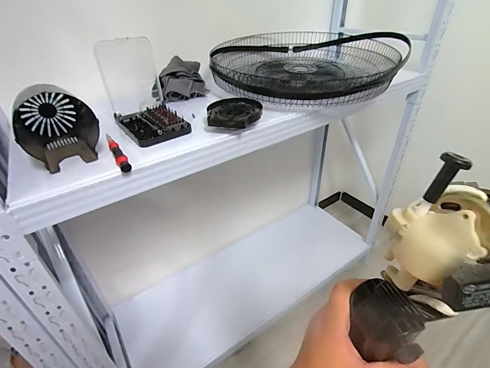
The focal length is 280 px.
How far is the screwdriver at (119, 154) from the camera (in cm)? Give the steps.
Opposite edges: (108, 134), (126, 173)
Actual size across the line of sight ≈ 7.5 cm
Apparent size = √((126 − 108)² + (173 − 134)²) = 43 px
Distance from the camera = focal length × actual size / apparent size = 280 × 7.5 / 43 = 48.8 cm
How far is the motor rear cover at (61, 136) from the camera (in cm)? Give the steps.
Opposite edges: (12, 129), (99, 129)
Actual size across the line of sight ≈ 15.6 cm
Apparent size = 99 − 12 = 87 px
Distance from the camera = focal length × actual size / apparent size = 280 × 15.6 / 87 = 50.2 cm
